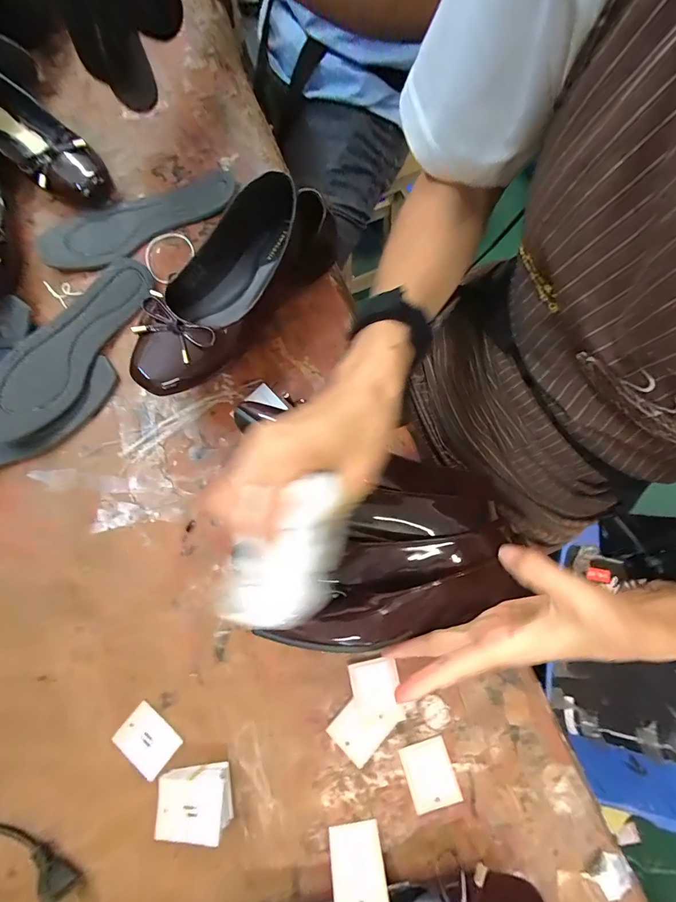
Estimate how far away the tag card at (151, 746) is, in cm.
32.8
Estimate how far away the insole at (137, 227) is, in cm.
45.3
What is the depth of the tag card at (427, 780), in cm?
31.6
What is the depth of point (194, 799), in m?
0.289
